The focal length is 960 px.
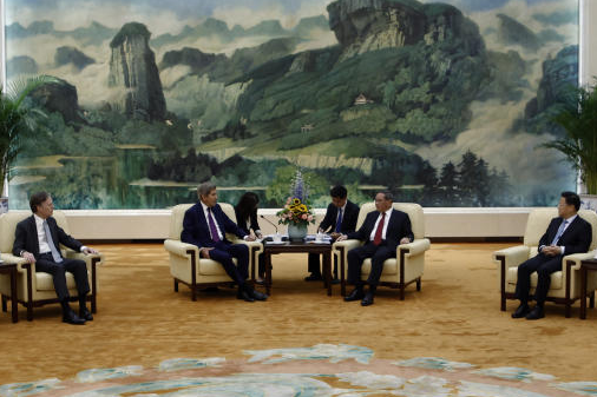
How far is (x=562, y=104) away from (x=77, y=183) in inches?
315

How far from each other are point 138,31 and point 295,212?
6449 mm

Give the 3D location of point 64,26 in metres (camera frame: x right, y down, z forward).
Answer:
(-3.81, -2.80, 15.89)

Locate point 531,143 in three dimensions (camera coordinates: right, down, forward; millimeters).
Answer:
(3828, -907, 15817)

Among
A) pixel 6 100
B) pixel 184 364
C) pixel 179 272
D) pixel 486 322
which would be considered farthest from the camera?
pixel 6 100

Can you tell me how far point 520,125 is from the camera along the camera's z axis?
15811 mm

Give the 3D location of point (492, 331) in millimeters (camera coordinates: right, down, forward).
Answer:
(1727, 1186, 8482)

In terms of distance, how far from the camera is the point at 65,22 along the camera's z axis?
15892 millimetres

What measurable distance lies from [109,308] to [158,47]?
7.02 metres

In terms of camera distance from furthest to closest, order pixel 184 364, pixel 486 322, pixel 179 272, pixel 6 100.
1. pixel 6 100
2. pixel 179 272
3. pixel 486 322
4. pixel 184 364

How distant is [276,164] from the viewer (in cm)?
1588

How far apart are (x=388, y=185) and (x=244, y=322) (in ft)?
23.7

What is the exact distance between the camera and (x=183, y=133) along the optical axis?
15.9m

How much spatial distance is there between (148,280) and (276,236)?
5.99 feet

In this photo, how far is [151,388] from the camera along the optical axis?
646 cm

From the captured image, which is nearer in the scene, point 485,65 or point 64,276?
point 64,276

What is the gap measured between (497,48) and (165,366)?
1032 cm

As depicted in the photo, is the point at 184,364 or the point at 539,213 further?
the point at 539,213

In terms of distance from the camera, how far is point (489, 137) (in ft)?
51.9

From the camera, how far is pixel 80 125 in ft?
52.2

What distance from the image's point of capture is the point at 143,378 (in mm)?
6747

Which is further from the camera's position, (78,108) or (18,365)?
(78,108)

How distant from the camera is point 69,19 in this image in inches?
626
